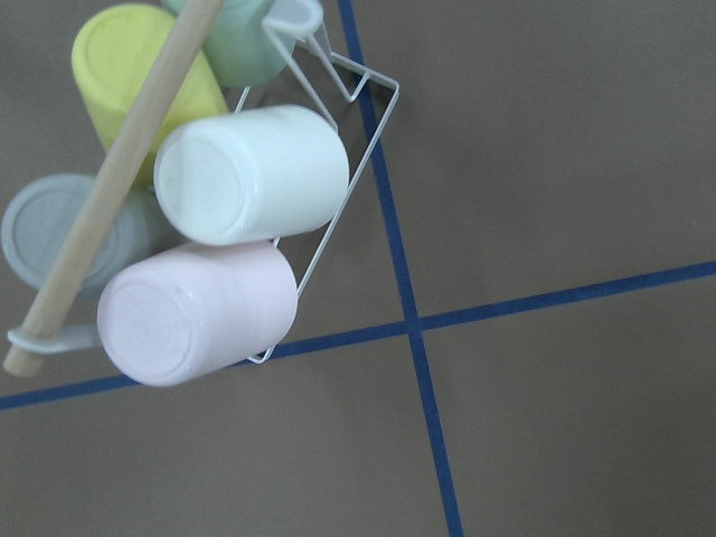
How far does the spot at x=82, y=443 lie from the point of view of this shot? Roughly is fine. Answer: Depth: 393 mm.
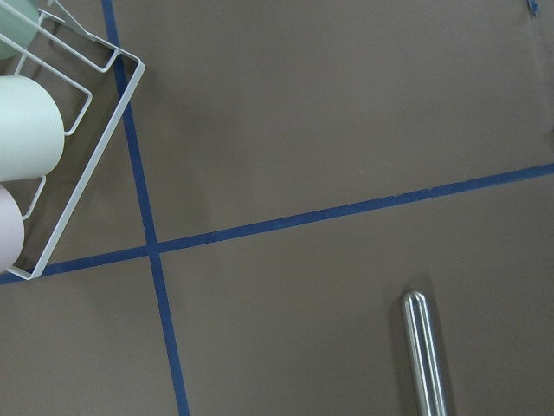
How far does the spot at x=137, y=375 lie from the point of view of this shot? Roughly is fine. Answer: Depth: 379 mm.
